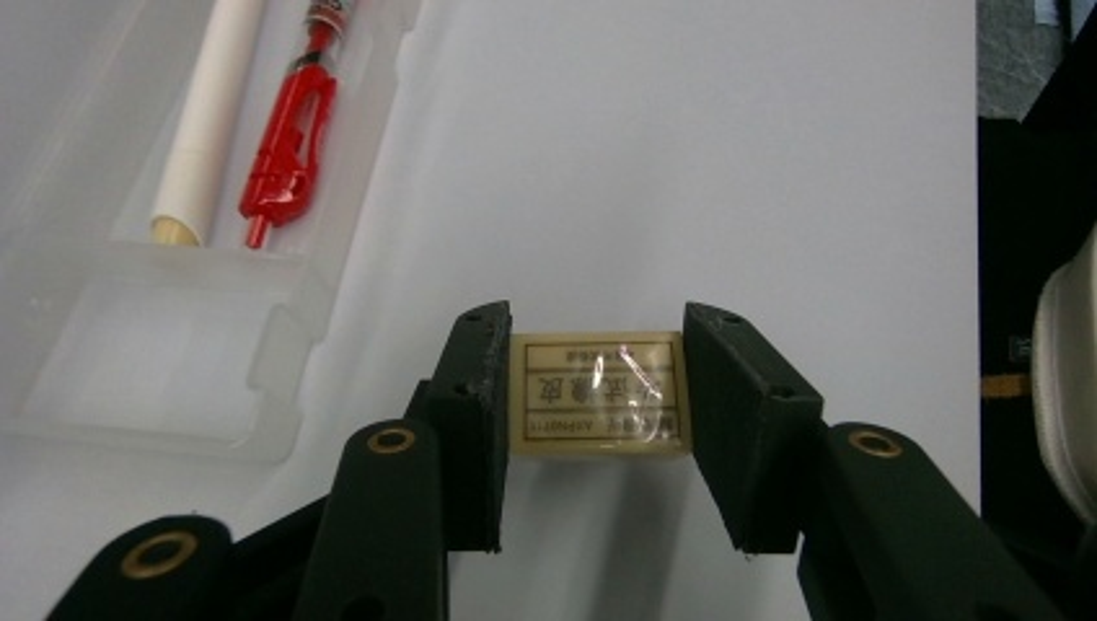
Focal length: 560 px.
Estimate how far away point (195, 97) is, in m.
0.159
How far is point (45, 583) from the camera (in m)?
0.119
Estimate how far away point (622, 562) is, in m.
0.116
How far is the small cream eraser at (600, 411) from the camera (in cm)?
9.4
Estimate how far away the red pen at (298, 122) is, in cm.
14.0
